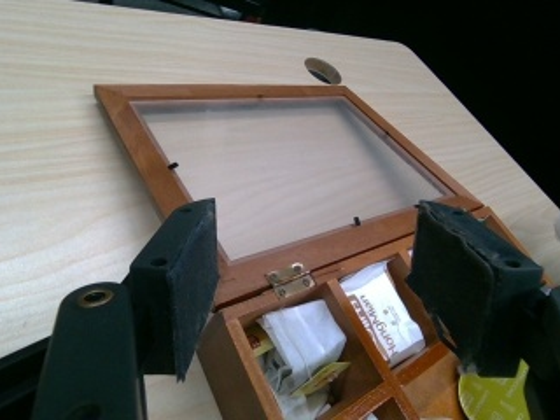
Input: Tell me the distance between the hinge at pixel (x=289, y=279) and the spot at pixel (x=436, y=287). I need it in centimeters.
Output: 11.1 cm
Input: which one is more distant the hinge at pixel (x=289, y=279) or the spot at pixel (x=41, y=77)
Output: the spot at pixel (x=41, y=77)
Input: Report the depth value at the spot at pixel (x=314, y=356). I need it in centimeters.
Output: 17.9 cm
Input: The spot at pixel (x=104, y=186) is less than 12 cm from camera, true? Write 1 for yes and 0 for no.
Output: 0
